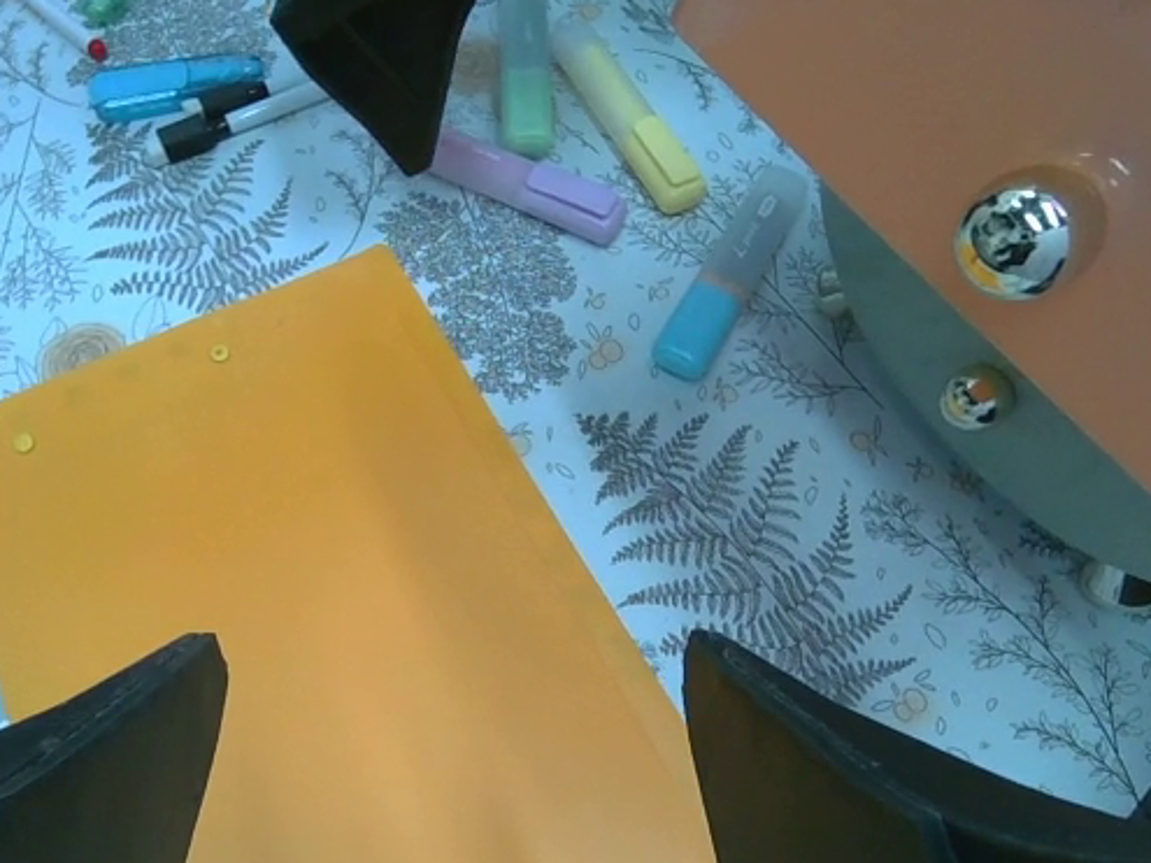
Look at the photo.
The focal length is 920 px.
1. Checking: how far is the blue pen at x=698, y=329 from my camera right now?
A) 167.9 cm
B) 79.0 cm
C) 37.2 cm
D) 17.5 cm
C
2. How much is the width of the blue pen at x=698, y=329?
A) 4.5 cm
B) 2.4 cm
B
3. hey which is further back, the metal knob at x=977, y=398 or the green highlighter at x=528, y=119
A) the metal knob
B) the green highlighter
B
